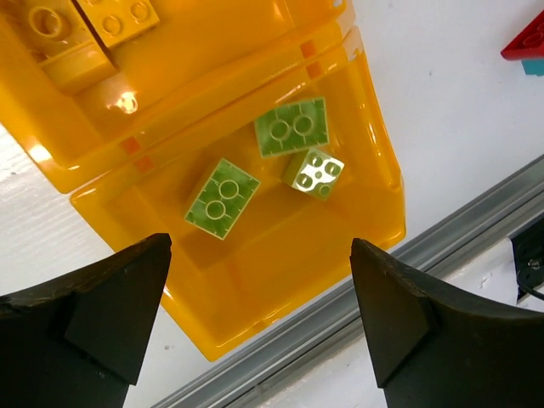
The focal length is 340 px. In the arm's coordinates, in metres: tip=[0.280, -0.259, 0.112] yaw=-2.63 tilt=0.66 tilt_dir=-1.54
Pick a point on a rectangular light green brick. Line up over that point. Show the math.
Rectangular light green brick: pixel (229, 189)
Spot straight below the gripper: (224, 198)
Offset right in the image ≈ 0.004 m
Offset up in the image ≈ 0.006 m
Image right, in the arm's axes = (cos(yaw), sin(yaw)) = (cos(-2.63), sin(-2.63)) = (-0.872, -0.490)
Image up, in the arm's axes = (-sin(yaw), cos(yaw)) = (0.490, -0.872)
Move = offset right × image right + offset up × image up = 0.004 × (-0.872, -0.490) + 0.006 × (0.490, -0.872) = (-0.001, -0.007) m
New position = tip + move = (0.280, -0.259) + (-0.001, -0.007) = (0.279, -0.266) m
Length of the move = √((-0.001)² + (-0.007)²) = 0.007 m
Lined up before moving (within 0.02 m)? 0.007 < 0.02, so yes
